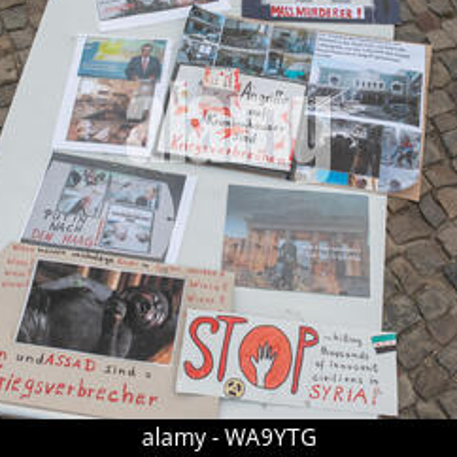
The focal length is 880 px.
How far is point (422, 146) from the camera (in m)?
1.720
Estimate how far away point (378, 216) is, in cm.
165.2
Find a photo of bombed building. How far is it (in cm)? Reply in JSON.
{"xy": [297, 240], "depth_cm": 162.7}
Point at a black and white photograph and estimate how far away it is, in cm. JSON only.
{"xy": [110, 208], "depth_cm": 165.4}
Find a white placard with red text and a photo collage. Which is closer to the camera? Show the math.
White placard with red text: pixel (287, 363), depth ≈ 152.1 cm
Photo collage: pixel (114, 95), depth ≈ 176.7 cm
Depths: 152.1 < 176.7
Answer: white placard with red text
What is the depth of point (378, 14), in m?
1.880
